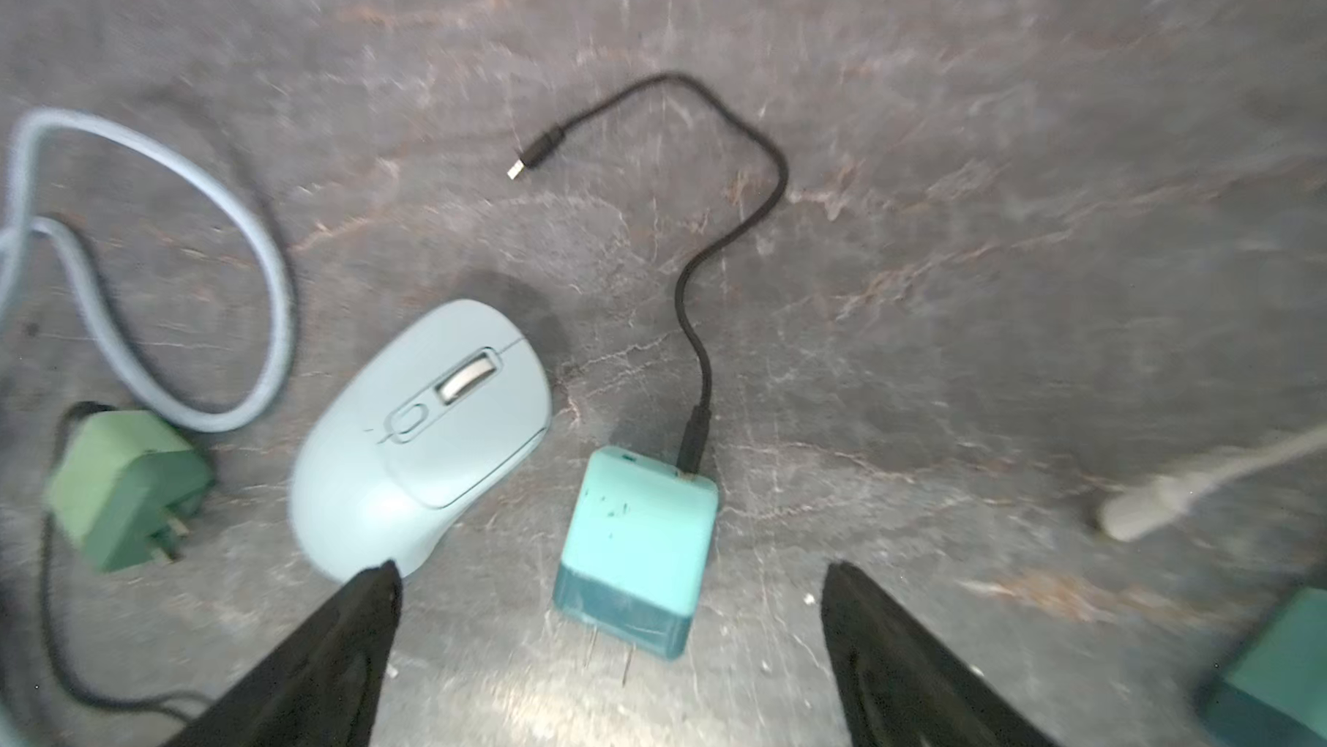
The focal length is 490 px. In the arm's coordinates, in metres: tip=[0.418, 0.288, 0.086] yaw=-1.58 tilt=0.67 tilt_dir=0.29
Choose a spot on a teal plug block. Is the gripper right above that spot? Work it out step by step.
Teal plug block: pixel (637, 541)
Where the gripper would land: (652, 527)
Gap right in the picture ~ -0.004 m
Gap up in the picture ~ -0.004 m
Picture right, in the arm's axes = (cos(yaw), sin(yaw)) = (cos(-1.58), sin(-1.58)) = (-0.009, -1.000)
Picture up, in the arm's axes = (-sin(yaw), cos(yaw)) = (1.000, -0.009)
Move = gap right * picture right + gap up * picture up = -0.004 * (-0.009, -1.000) + (-0.004) * (1.000, -0.009) = (-0.004, 0.004) m
Goal = tip + move = (0.418, 0.288) + (-0.004, 0.004) = (0.414, 0.292) m
Distance to move = sqrt((-0.004)**2 + 0.004**2) = 0.006 m
Lined up (within 0.02 m)? 0.006 < 0.02, so yes
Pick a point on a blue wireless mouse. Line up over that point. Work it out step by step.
Blue wireless mouse: pixel (418, 435)
Where the gripper would land: (652, 527)
Gap right in the picture ~ -0.071 m
Gap up in the picture ~ 0.023 m
Picture right, in the arm's axes = (cos(yaw), sin(yaw)) = (cos(-1.58), sin(-1.58)) = (-0.009, -1.000)
Picture up, in the arm's axes = (-sin(yaw), cos(yaw)) = (1.000, -0.009)
Move = gap right * picture right + gap up * picture up = -0.071 * (-0.009, -1.000) + 0.023 * (1.000, -0.009) = (0.024, 0.071) m
Goal = tip + move = (0.418, 0.288) + (0.024, 0.071) = (0.442, 0.359) m
Distance to move = sqrt(0.024**2 + 0.071**2) = 0.075 m
Lined up before the move (within 0.02 m)? 0.075 >= 0.02, so no
